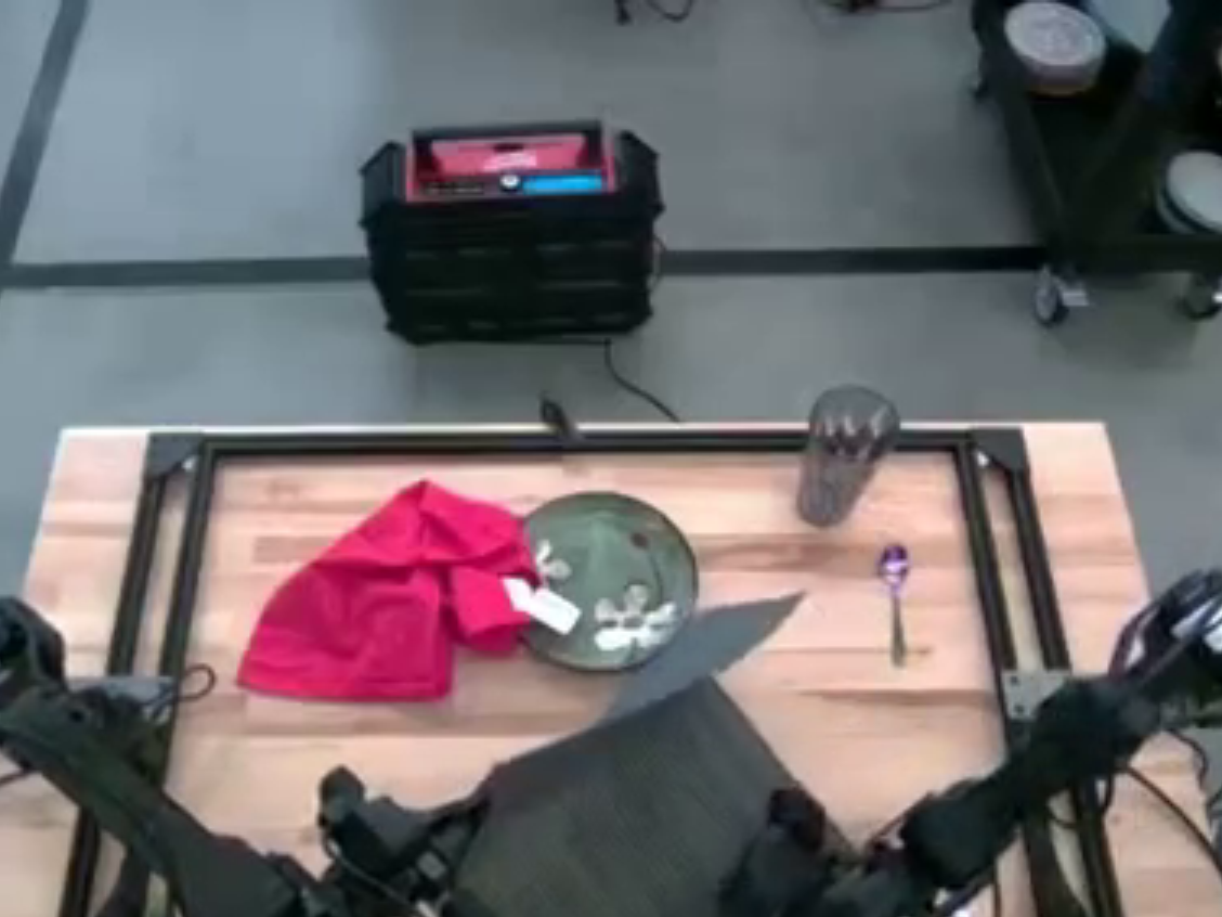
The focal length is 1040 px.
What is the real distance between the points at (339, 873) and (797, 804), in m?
0.420
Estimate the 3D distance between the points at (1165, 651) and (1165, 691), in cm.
5.8
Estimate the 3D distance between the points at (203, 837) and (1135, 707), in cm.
61.3
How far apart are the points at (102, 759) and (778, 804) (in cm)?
57.7
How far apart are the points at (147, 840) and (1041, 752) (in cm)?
60.2
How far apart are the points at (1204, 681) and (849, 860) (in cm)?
31.0
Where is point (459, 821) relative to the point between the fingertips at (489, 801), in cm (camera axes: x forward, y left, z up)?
-2.7, 2.1, -1.0
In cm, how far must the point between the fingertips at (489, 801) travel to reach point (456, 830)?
4.5
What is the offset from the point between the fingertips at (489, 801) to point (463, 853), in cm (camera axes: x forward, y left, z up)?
-2.3, 1.9, -3.7
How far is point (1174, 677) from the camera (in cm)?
71.9
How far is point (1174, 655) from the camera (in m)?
0.695
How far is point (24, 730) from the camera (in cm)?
62.9
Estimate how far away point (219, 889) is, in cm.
67.1
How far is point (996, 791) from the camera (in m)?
0.753
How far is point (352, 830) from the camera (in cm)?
74.7
